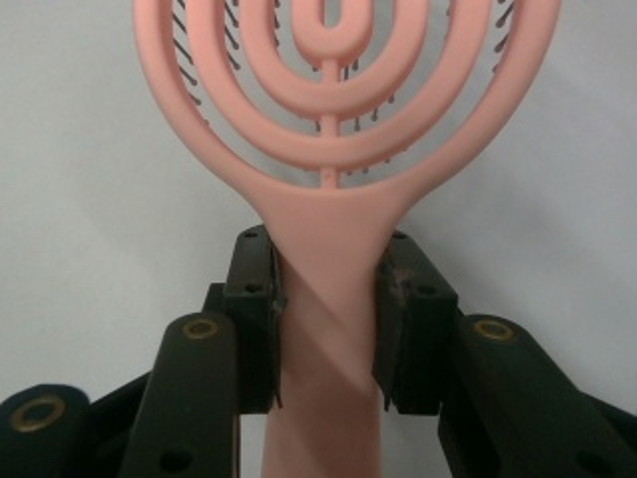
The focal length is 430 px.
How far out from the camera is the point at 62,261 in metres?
0.151

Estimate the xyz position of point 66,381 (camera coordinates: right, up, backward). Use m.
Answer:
(-0.086, -0.049, -0.140)

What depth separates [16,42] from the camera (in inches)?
7.02

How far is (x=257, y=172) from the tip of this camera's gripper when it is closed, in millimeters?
36

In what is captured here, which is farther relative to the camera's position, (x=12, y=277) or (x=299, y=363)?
(x=12, y=277)

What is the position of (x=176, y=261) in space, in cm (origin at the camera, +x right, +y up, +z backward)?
(-5.2, -0.8, -15.3)

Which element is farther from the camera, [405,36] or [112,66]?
[112,66]

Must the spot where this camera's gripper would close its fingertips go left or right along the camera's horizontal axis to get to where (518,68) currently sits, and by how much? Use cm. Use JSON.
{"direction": "right", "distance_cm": 3.5}

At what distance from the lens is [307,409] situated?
89 millimetres

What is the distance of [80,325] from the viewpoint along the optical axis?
0.145m

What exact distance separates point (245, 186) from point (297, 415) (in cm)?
4.8

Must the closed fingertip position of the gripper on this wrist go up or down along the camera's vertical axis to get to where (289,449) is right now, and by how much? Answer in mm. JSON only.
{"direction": "down", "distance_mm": 38}

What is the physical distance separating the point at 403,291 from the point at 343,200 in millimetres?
20

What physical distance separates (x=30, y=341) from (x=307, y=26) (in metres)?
0.140

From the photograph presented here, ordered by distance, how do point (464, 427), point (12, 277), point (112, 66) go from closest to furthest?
point (464, 427)
point (12, 277)
point (112, 66)

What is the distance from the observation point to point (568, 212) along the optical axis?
16.4 cm

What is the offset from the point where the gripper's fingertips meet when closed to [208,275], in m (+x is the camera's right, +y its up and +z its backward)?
(-0.038, -0.007, -0.040)

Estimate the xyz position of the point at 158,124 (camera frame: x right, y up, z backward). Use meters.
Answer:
(-0.065, 0.046, -0.169)

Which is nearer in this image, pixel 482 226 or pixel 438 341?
pixel 438 341

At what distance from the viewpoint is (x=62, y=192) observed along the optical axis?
0.522 feet

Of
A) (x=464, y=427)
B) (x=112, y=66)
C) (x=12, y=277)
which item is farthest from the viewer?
(x=112, y=66)

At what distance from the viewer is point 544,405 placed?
0.057 metres

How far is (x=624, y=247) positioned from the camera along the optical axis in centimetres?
16.1

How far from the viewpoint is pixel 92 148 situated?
165 mm

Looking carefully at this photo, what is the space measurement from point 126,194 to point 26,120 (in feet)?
0.187

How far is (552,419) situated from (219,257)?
0.119 meters

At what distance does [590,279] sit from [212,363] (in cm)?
14.5
